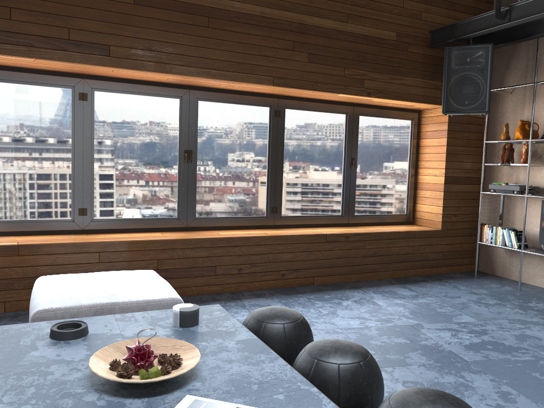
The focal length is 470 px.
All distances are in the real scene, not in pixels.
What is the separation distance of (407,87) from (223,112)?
2.03m

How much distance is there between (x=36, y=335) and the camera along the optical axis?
2062 mm

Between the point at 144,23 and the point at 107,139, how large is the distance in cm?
109

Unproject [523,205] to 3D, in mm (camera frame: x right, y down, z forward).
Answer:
(2818, 32, 5279)

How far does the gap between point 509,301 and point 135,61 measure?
13.2ft

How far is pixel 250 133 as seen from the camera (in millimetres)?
4898

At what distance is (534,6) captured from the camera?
4102 millimetres

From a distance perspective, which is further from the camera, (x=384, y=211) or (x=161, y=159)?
(x=384, y=211)

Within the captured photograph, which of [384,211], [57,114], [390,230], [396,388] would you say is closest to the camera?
[396,388]

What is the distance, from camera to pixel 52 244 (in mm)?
3755

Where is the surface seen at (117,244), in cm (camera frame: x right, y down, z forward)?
(-130, 35, 397)

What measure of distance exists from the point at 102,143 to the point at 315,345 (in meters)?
3.09

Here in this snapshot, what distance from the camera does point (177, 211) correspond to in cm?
464

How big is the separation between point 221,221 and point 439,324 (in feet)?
7.48

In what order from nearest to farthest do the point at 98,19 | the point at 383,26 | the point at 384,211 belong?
the point at 98,19
the point at 383,26
the point at 384,211

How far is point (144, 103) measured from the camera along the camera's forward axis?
4.42 meters

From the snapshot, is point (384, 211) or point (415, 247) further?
point (384, 211)

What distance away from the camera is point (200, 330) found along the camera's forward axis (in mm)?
2192

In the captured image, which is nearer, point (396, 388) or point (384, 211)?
point (396, 388)

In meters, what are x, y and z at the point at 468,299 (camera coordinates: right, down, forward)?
(1.87, 0.92, 4.48)

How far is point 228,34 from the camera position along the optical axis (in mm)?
4220

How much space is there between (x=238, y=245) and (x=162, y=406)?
2.95 meters

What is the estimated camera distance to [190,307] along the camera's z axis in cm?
227
